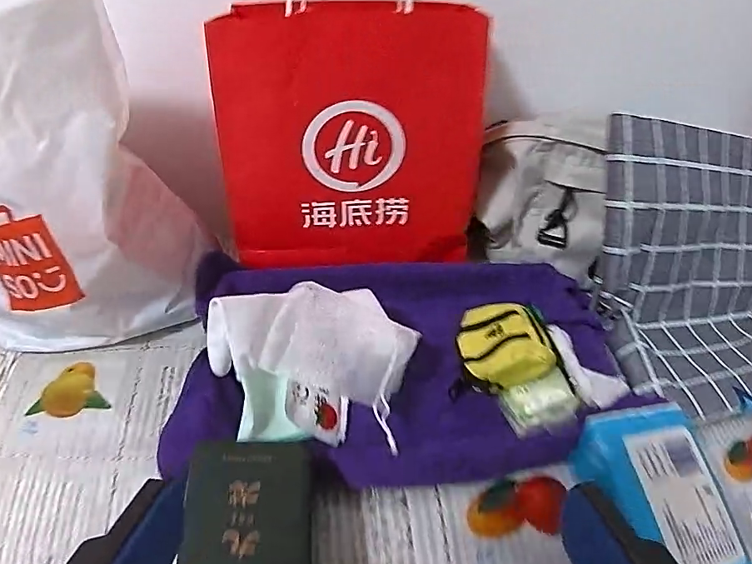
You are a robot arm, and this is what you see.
In the image, the dark green book is, relative to the purple cloth seen at 434,442, on the left.
Sliding the yellow pouch over to the dark green book would move it in the image in this vertical direction: down.
Distance to the camera of the yellow pouch, compared with the dark green book: farther.
the on-screen vertical direction for getting the purple cloth seen at 434,442 to the dark green book is down
